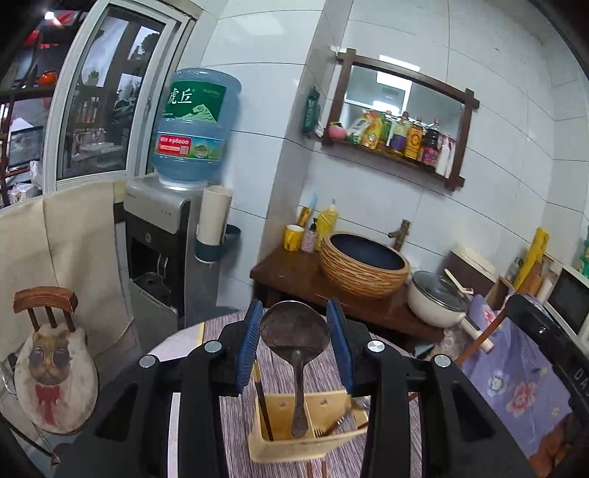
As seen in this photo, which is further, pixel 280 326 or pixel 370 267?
pixel 370 267

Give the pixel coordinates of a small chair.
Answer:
[52,353]

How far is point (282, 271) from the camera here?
86.1 cm

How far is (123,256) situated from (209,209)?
0.49 metres

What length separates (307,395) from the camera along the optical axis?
25.0 cm

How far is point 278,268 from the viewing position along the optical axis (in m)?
0.88

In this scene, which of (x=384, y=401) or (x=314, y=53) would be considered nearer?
(x=384, y=401)

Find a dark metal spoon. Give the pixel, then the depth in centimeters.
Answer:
(295, 335), 10.8 centimeters

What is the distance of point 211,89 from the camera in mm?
515

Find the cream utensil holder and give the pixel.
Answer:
[307, 447]

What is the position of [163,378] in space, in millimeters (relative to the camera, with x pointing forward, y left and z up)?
(61, 48, -48)

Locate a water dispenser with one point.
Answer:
(158, 235)

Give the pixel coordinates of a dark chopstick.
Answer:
(263, 408)

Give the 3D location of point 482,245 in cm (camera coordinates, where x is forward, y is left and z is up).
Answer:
(91.9, -102.5, 0.7)

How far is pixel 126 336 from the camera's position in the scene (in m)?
0.80

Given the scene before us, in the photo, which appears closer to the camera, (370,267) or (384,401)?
(384,401)

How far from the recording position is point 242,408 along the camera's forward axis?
12.90 inches

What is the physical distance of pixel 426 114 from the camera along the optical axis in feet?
2.72

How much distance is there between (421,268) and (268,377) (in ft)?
3.28

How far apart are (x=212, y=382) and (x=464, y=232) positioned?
1.27 metres

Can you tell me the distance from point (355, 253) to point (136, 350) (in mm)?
1231

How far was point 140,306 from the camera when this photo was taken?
0.78 metres
